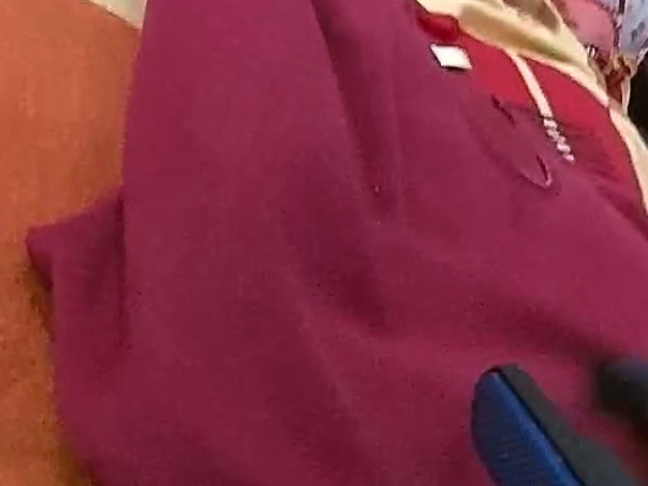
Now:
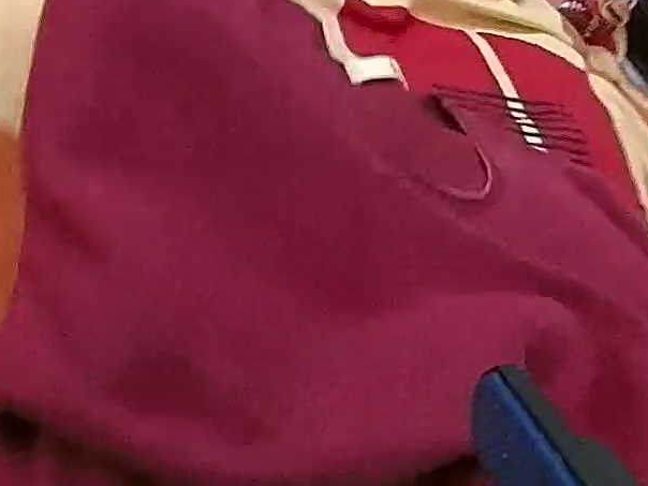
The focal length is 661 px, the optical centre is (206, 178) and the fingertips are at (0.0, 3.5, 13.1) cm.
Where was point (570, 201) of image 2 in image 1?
[611, 211]
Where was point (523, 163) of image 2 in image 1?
[568, 172]
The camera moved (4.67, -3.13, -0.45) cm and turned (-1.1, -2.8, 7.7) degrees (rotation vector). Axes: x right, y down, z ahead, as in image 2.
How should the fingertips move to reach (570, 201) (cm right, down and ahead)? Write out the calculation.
In image 1: (611, 211)
Lens distortion: too large to triangulate
Depth ≈ 30.4 cm
Right of the camera ≈ 18.8 cm
Down from the camera ≈ 1.1 cm
Offset = (right, down, depth) - fingertips = (18.8, 1.1, 30.4) - (0.0, 3.5, 13.1) = (18.8, -2.4, 17.3) cm
Between the fingers? no
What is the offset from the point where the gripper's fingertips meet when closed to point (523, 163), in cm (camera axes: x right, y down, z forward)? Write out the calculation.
In image 1: (568, 172)
Lens distortion: too large to triangulate
Depth ≈ 31.9 cm
Right of the camera ≈ 16.6 cm
Down from the camera ≈ -0.8 cm
Offset = (right, down, depth) - fingertips = (16.6, -0.8, 31.9) - (0.0, 3.5, 13.1) = (16.6, -4.3, 18.8) cm
Between the fingers? no
